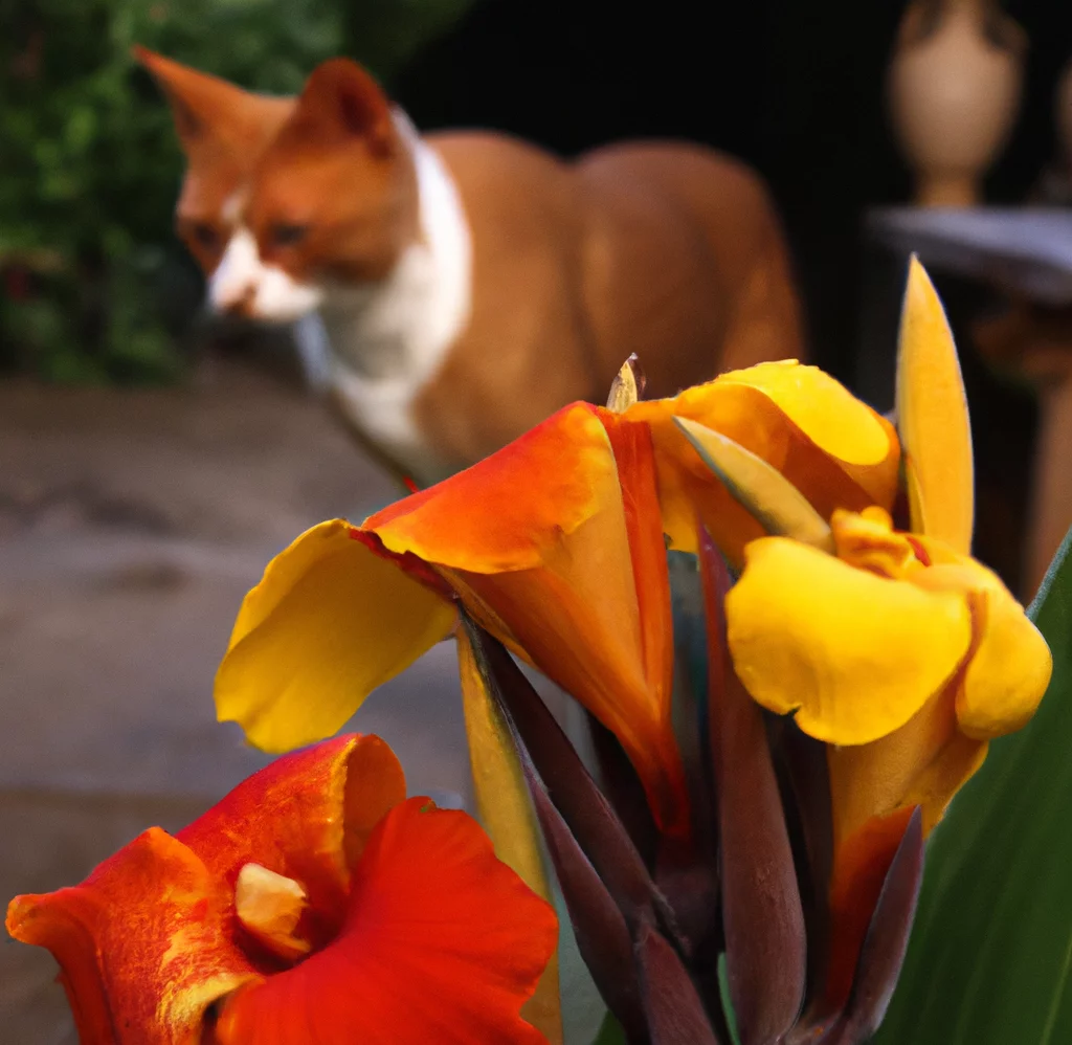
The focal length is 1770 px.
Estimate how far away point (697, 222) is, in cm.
125.6
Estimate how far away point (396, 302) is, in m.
1.008
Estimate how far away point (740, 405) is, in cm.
27.8
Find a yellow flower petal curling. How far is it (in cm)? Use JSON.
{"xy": [322, 638], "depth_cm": 29.2}
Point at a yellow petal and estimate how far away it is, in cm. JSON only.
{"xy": [934, 417], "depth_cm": 29.2}
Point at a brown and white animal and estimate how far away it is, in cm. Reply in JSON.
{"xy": [470, 258], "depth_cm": 103.3}
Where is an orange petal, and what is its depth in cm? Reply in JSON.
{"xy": [567, 575], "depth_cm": 27.6}
